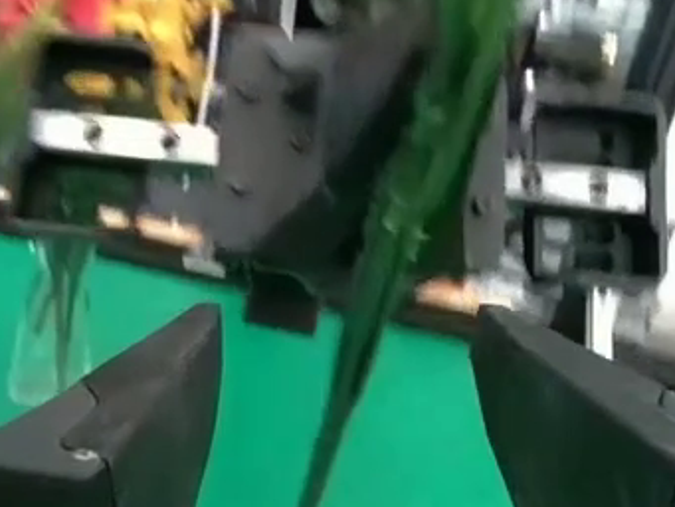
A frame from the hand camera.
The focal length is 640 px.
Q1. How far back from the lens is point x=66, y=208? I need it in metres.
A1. Somewhere near 0.173 metres.

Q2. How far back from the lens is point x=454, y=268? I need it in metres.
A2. Somewhere near 0.153 metres.

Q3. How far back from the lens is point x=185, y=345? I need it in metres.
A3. Somewhere near 0.091 metres.

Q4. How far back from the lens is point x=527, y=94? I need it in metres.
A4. Somewhere near 0.192 metres.

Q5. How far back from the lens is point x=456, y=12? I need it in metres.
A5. Somewhere near 0.106 metres.

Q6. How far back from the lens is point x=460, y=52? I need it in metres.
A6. Somewhere near 0.108 metres.

